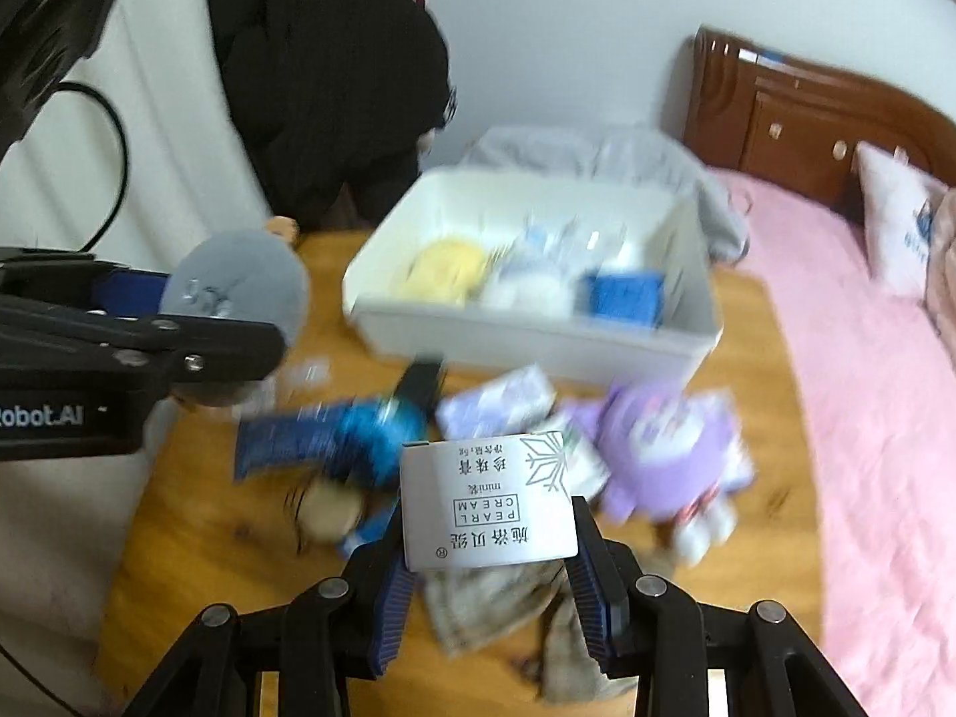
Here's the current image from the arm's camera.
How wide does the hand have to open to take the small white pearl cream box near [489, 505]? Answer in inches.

1.5 in

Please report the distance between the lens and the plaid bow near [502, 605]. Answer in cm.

24.4 cm

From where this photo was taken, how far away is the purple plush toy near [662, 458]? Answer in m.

0.247 m

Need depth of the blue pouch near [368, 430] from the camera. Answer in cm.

29.7 cm

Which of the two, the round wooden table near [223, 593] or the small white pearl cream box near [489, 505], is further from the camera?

The round wooden table

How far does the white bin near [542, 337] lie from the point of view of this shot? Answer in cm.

30.4 cm

